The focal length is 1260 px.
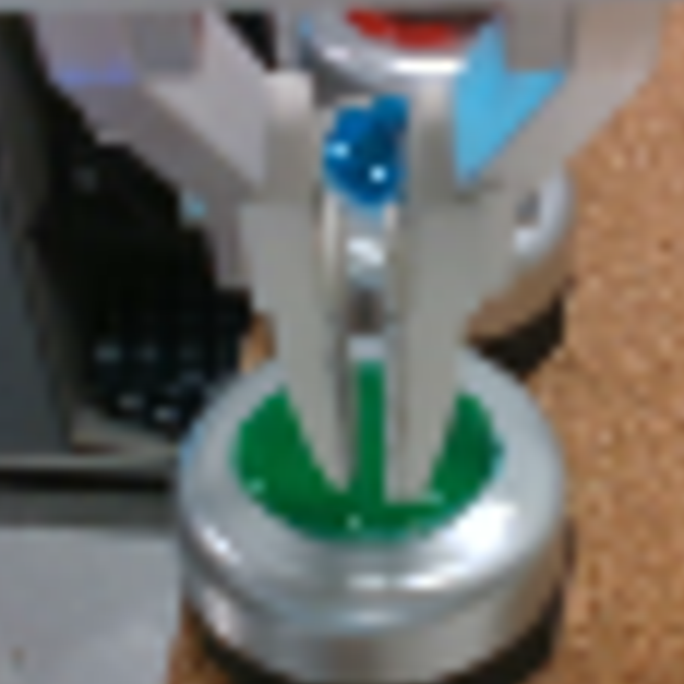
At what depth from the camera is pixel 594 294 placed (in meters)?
0.304

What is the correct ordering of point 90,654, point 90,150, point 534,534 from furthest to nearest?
point 90,150, point 90,654, point 534,534

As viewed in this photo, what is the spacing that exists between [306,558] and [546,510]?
0.041 metres

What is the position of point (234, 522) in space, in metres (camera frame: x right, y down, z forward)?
(-0.018, 0.030, 0.208)

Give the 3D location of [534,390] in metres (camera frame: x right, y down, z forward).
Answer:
(0.043, 0.011, 0.279)

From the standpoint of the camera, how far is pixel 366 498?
0.205 meters

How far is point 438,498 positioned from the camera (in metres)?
0.205

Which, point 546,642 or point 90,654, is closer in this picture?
point 546,642

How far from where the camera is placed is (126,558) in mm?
800

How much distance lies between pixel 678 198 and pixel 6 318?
153.7 cm

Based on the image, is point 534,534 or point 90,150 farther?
point 90,150

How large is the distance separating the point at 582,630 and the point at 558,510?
34mm

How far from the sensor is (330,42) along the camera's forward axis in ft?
1.067

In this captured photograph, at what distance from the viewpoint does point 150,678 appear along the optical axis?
73.2 cm

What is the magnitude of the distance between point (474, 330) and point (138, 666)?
53.6cm

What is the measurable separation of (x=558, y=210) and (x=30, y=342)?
1.597m

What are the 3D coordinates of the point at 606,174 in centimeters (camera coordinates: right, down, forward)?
(7.1, -4.5, 34.1)

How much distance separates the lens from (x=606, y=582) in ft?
0.782

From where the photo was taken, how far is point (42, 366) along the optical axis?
181.8 cm

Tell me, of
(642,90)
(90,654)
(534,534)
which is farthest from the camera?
(90,654)

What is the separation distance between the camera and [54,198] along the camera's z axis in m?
1.845

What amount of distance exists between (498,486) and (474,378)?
26mm

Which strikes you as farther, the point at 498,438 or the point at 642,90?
the point at 642,90
